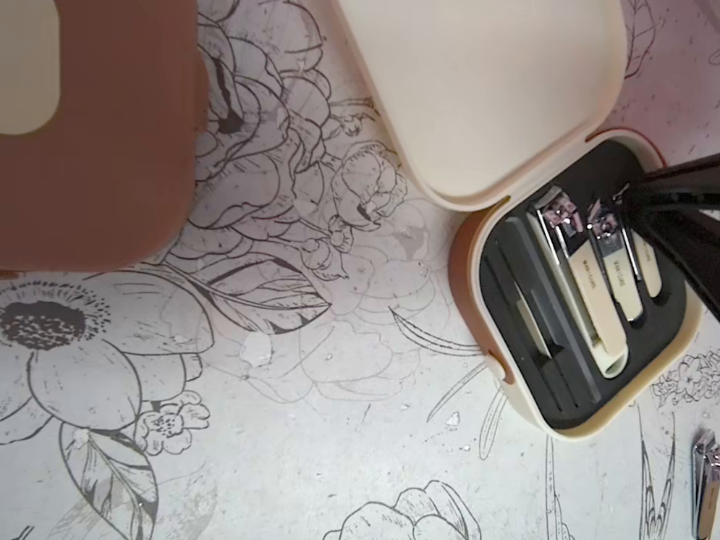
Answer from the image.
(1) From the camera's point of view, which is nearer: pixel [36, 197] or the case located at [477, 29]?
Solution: pixel [36, 197]
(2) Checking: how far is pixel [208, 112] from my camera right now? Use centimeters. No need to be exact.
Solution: 18 cm
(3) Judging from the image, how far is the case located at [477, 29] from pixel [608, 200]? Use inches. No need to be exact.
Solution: 3 in
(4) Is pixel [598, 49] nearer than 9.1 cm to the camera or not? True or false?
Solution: false
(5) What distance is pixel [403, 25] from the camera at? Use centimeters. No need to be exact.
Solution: 19 cm
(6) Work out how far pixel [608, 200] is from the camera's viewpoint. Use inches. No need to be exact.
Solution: 8 in
